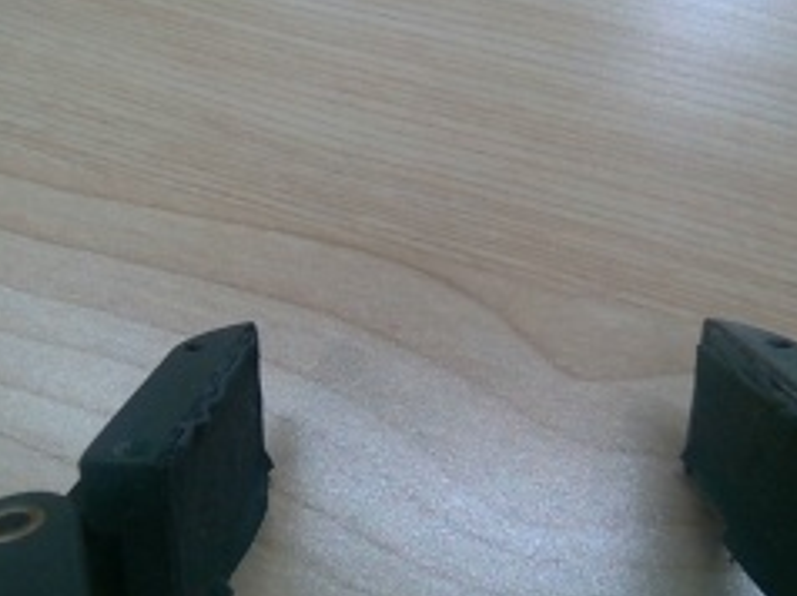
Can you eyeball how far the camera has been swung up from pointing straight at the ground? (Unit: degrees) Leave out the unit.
33
